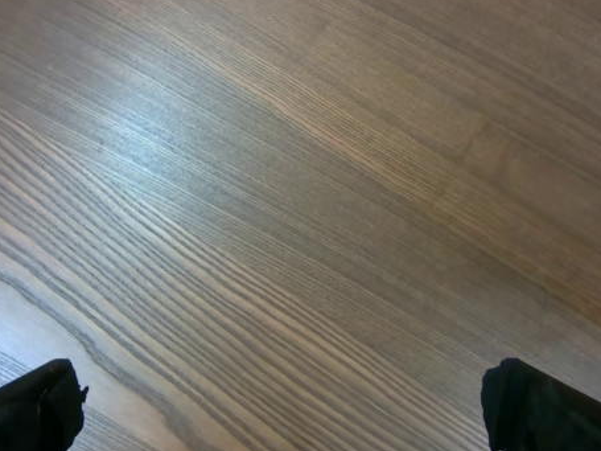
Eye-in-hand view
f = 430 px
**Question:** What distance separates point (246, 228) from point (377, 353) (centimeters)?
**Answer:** 14.2cm

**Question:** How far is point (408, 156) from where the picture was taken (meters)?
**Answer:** 0.367m

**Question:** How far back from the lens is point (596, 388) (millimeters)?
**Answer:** 347mm

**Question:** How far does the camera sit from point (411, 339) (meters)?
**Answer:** 0.340m

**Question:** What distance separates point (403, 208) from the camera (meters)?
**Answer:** 0.358m

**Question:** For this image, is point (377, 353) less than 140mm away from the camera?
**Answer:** No

